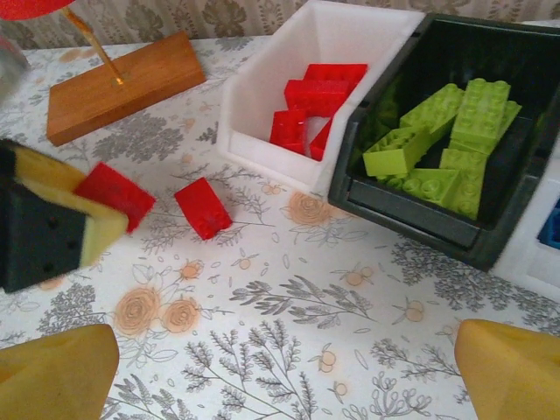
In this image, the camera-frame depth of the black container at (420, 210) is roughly 23.0 cm.
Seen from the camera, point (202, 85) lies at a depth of 44.0 cm.
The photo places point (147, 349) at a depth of 26.2 cm.
